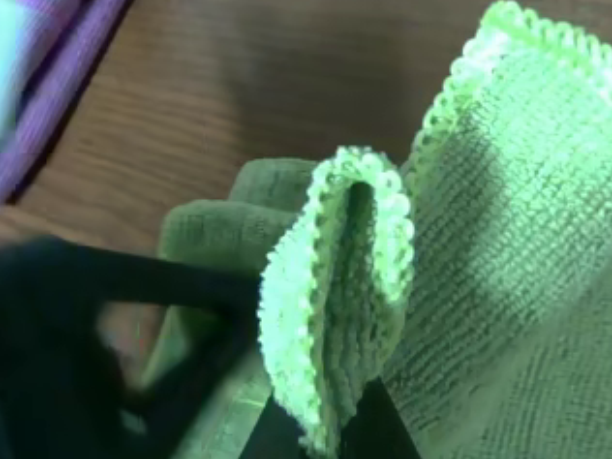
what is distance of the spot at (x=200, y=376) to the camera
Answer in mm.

About 169mm.

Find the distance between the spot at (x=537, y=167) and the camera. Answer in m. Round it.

0.12m.

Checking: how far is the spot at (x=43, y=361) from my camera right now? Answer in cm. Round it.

It's 13cm away.

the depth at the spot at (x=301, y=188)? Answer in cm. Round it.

It's 21cm away.

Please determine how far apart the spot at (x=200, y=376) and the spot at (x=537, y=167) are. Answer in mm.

About 102mm, straight-line.

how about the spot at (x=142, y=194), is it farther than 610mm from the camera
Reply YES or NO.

NO.

